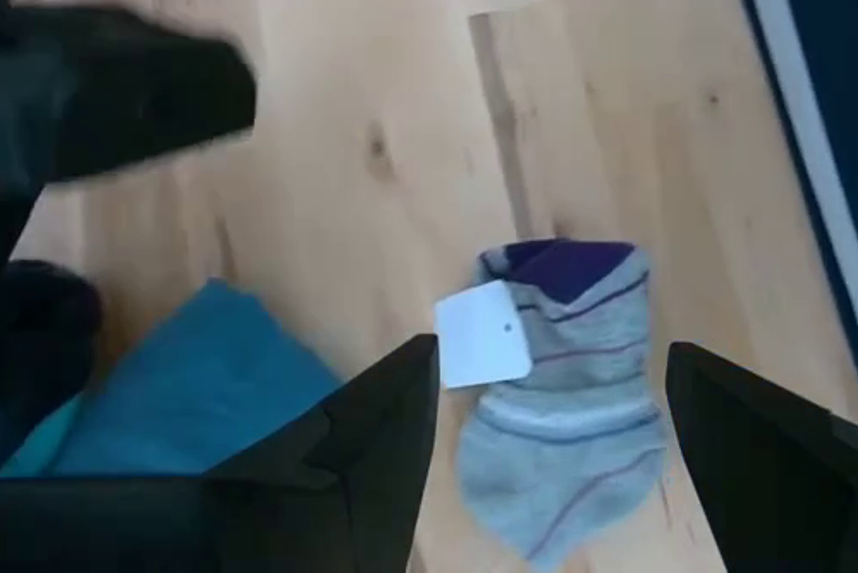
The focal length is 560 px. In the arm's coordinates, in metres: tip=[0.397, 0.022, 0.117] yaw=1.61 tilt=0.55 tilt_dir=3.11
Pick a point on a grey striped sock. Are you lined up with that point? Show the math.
Grey striped sock: at (563, 403)
Spot straight below the gripper: (523, 368)
Gap right in the image ≈ 0.015 m
Gap up in the image ≈ -0.013 m
Image right, in the arm's axes = (cos(yaw), sin(yaw)) = (cos(1.61), sin(1.61)) = (-0.039, 0.999)
Image up, in the arm's axes = (-sin(yaw), cos(yaw)) = (-0.999, -0.039)
Move = gap right × image right + gap up × image up = 0.015 × (-0.039, 0.999) + (-0.013) × (-0.999, -0.039) = (0.012, 0.015) m
Goal = tip + move = (0.397, 0.022) + (0.012, 0.015) = (0.409, 0.037) m
Distance to move = √(0.012² + 0.015²) = 0.019 m
Lined up (within 0.02 m)? 0.019 < 0.02, so yes
